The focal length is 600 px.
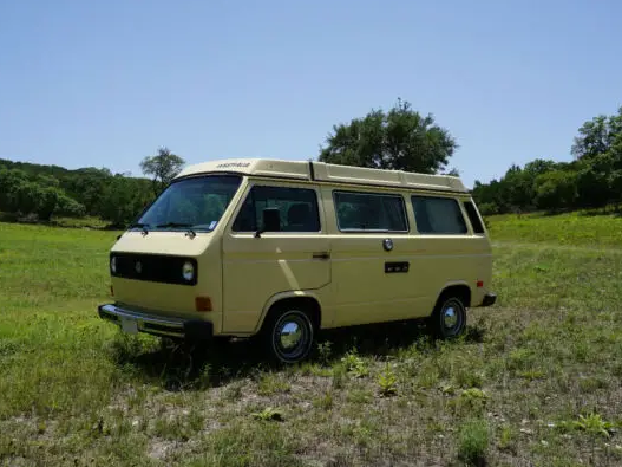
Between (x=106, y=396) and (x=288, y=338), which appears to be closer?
(x=106, y=396)

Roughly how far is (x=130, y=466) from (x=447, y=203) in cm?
710

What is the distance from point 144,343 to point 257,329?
2284 mm

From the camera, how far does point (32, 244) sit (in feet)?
130

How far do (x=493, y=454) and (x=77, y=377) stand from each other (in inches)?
176

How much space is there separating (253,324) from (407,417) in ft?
7.39

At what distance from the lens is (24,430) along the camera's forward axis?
527cm

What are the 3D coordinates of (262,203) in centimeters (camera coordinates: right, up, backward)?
(-61, 37, -753)

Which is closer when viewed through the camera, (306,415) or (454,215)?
(306,415)

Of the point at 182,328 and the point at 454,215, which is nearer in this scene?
the point at 182,328

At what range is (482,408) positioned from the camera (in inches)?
242

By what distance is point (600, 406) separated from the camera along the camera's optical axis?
6358 millimetres

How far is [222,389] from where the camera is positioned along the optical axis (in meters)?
6.73

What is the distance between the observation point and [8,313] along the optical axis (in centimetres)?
1170

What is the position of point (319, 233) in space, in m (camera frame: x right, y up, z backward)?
(0.11, 0.00, -8.00)

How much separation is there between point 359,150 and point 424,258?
57.6 metres

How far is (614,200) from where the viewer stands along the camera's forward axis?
75681 millimetres

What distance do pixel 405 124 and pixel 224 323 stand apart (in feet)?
197

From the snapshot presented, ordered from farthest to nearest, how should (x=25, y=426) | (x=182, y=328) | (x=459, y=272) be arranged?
1. (x=459, y=272)
2. (x=182, y=328)
3. (x=25, y=426)

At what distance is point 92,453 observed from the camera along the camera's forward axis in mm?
4803

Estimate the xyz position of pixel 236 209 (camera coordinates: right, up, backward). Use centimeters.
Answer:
(-89, 28, -718)

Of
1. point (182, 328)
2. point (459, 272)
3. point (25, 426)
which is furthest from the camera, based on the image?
point (459, 272)

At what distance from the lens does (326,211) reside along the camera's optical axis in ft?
26.8
